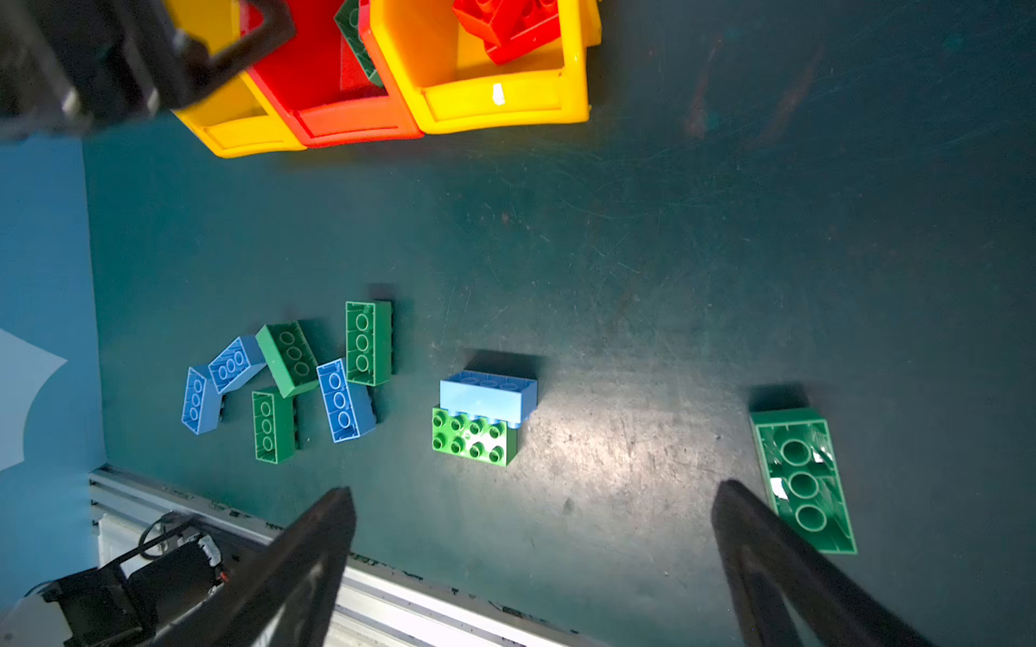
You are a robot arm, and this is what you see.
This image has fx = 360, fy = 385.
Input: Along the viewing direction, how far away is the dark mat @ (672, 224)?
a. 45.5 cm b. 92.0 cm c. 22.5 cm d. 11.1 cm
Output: c. 22.5 cm
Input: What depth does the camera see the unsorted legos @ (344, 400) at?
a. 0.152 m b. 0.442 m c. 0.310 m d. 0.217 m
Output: c. 0.310 m
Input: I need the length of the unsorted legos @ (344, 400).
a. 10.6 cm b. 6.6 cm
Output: b. 6.6 cm
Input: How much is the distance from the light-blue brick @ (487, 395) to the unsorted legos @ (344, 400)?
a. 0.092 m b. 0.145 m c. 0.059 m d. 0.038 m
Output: b. 0.145 m
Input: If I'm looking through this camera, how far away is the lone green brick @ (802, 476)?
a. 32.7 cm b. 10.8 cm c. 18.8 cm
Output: c. 18.8 cm
